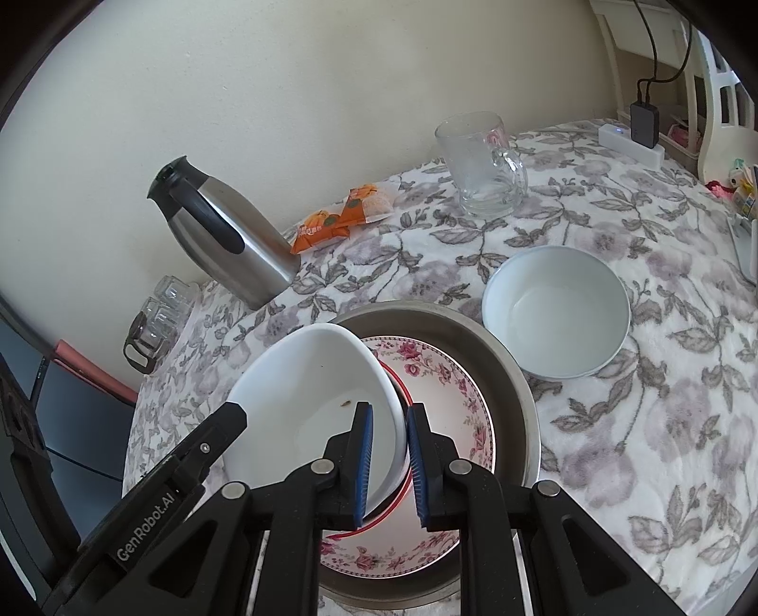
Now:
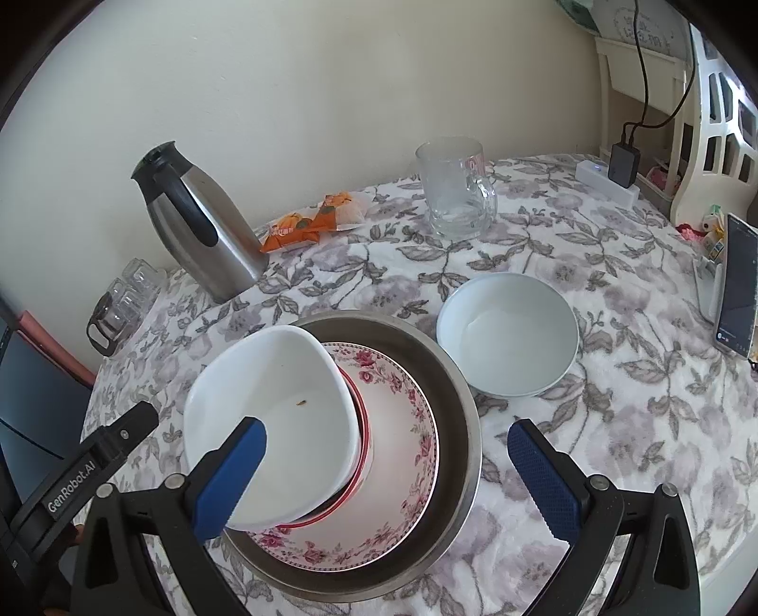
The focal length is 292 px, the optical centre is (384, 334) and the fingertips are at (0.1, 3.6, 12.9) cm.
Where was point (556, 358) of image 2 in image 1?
[607, 333]
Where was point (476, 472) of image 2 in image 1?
[535, 460]
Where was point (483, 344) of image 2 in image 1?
[531, 324]
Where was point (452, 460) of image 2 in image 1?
[507, 452]
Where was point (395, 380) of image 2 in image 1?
[443, 371]
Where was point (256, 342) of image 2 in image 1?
[291, 344]
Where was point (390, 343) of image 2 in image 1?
[435, 332]
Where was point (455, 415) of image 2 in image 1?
[508, 403]
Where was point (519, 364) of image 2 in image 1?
[570, 342]
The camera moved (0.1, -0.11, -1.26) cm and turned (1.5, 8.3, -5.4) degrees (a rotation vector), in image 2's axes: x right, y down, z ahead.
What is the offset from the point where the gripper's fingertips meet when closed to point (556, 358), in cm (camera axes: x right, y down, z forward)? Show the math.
Match in image 1: (607, 333)
Lens distortion: too large to triangulate
Depth by eye: about 20.0 cm
Right of the camera: about 13.5 cm
Down from the camera: about 1.9 cm
From the fingertips = (right, down, depth) - fingertips = (13.5, 1.9, 20.0) - (0.1, 3.6, 12.9) = (13.4, -1.7, 7.1) cm
Between the fingers? no
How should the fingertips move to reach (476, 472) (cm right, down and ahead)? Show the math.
Match in image 1: (535, 460)
Lens distortion: too large to triangulate
Depth by eye: about 15.5 cm
Right of the camera: about 5.5 cm
Down from the camera: about 8.3 cm
From the fingertips = (right, down, depth) - fingertips = (5.5, 8.3, 15.5) - (0.1, 3.6, 12.9) = (5.4, 4.7, 2.6) cm
Between the fingers? no
